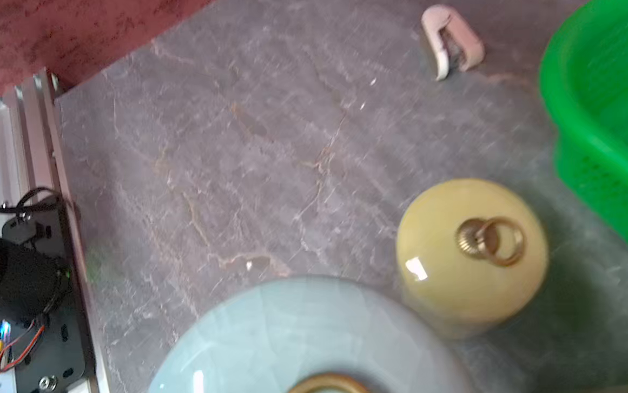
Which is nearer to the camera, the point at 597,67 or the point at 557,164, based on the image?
the point at 597,67

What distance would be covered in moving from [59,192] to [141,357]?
21.4 centimetres

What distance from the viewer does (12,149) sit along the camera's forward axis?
1.510 ft

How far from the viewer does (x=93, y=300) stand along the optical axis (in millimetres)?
341

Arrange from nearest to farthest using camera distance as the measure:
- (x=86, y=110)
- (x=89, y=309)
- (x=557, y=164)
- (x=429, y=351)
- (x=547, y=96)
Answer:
1. (x=429, y=351)
2. (x=547, y=96)
3. (x=557, y=164)
4. (x=89, y=309)
5. (x=86, y=110)

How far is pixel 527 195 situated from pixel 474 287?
0.147 meters

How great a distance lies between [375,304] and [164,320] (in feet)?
0.958

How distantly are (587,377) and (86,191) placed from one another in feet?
1.582

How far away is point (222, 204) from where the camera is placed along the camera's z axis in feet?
1.173

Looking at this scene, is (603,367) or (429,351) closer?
(429,351)

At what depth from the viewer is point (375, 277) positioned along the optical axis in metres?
0.295

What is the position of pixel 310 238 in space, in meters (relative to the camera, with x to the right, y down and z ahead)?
(-0.004, 0.036, 0.322)

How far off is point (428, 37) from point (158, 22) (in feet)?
1.293

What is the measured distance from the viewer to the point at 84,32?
515 millimetres

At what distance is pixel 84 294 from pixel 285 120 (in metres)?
0.258

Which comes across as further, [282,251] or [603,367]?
[282,251]

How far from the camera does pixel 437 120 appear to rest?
34.7cm

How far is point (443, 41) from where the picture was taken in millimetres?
355

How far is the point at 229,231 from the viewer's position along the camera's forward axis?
0.343 metres

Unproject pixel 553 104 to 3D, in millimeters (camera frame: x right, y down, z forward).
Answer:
(140, -49, 223)

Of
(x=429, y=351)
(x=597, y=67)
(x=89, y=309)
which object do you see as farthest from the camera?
(x=89, y=309)

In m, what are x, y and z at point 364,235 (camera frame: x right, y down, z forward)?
(0.043, 0.033, 0.313)

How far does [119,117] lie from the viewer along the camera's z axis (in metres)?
0.443
